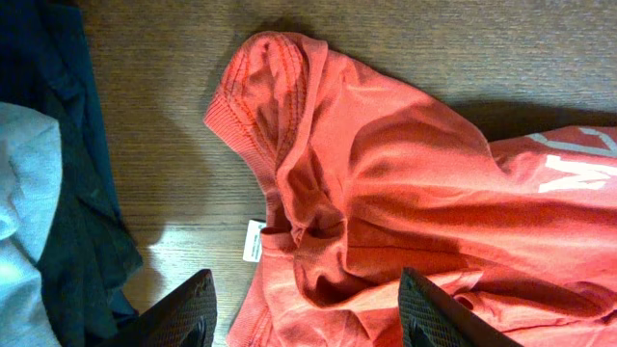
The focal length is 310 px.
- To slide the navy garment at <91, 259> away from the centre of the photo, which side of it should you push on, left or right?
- right
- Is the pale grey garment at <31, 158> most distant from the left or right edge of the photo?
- right
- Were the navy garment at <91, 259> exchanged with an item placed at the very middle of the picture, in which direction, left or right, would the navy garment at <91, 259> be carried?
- right
